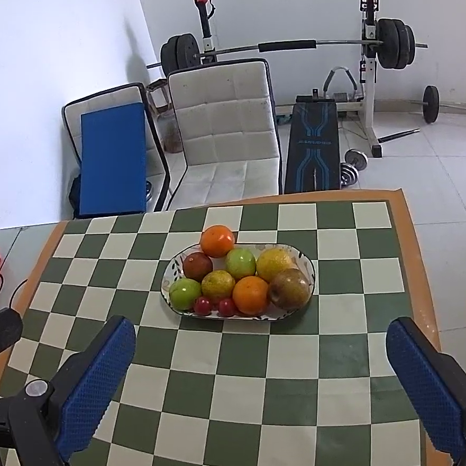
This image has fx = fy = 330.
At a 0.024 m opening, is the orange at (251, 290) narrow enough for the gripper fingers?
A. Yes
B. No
B
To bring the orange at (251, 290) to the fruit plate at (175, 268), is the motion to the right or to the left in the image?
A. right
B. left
B
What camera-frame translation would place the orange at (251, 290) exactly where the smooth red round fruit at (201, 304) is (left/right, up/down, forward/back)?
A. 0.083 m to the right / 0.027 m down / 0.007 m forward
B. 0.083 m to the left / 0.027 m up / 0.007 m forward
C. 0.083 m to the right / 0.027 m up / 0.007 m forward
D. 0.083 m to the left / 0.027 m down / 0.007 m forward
D
